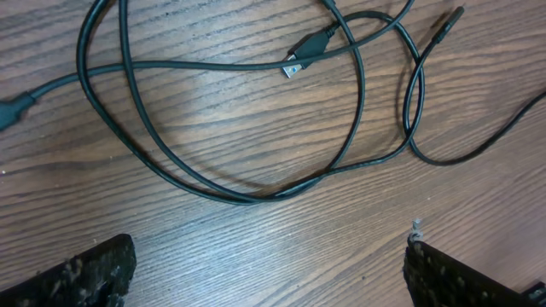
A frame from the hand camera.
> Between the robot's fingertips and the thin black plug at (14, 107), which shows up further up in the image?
the thin black plug at (14, 107)
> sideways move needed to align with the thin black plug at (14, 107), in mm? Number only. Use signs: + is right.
-143
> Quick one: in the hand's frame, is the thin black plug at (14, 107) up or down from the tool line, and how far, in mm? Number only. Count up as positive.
29
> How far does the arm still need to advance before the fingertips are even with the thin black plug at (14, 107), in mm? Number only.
76
